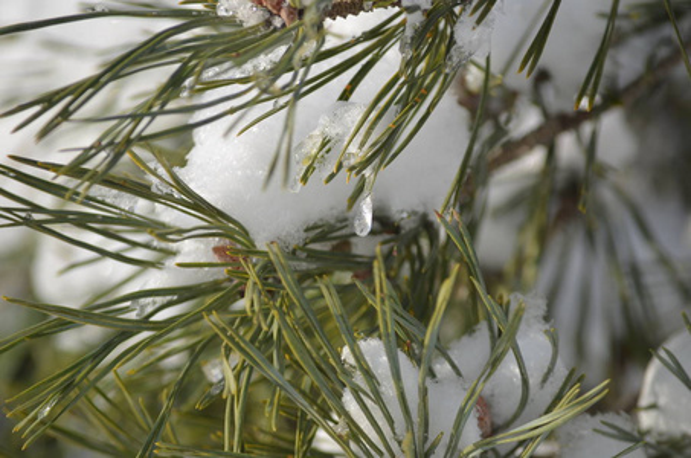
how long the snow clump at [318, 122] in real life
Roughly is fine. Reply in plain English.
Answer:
The actual length of the snow clump at [318, 122] is close to 4 inches.
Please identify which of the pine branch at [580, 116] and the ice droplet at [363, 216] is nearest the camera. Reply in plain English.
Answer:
In the depth comparison of the pine branch at [580, 116] and the ice droplet at [363, 216], the closer one is the ice droplet.
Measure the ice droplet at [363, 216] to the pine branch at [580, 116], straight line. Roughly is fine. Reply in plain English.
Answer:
As the crow flies, the ice droplet at [363, 216] to the pine branch at [580, 116] is 5 inches.
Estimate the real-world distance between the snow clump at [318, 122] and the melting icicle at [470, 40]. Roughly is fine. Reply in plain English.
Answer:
The snow clump at [318, 122] and the melting icicle at [470, 40] sit about 2 inches from each other.
